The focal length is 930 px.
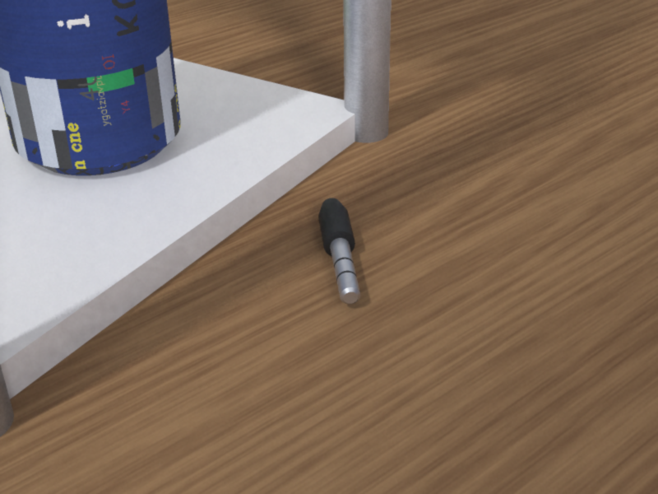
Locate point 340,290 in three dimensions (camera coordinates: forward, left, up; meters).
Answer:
(0.283, -0.004, -0.013)

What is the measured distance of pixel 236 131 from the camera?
364 millimetres

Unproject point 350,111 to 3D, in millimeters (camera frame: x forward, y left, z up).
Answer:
(376, -9, 55)

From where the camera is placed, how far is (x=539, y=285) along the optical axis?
0.29 m

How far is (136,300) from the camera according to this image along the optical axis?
0.29m

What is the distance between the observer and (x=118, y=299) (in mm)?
282

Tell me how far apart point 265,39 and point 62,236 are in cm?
21.6

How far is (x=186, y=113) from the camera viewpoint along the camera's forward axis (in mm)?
379

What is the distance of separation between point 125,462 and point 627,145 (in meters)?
0.24

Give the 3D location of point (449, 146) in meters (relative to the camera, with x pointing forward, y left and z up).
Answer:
(0.377, -0.049, 0.041)

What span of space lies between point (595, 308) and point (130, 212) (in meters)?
0.15

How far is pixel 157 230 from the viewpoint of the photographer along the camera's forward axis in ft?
0.99

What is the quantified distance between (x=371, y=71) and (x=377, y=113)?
0.02 meters

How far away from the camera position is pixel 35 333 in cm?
25.9

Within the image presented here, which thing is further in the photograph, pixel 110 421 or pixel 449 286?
pixel 449 286

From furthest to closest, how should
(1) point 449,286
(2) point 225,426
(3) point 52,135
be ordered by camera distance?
(3) point 52,135 > (1) point 449,286 > (2) point 225,426

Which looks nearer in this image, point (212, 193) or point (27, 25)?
point (27, 25)

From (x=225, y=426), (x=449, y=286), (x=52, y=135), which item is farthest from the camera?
(x=52, y=135)

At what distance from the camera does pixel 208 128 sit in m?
0.37

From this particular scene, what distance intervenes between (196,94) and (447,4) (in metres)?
0.19

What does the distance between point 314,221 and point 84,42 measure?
0.323ft

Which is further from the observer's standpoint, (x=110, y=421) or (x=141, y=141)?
(x=141, y=141)

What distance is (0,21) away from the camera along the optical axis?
0.30m
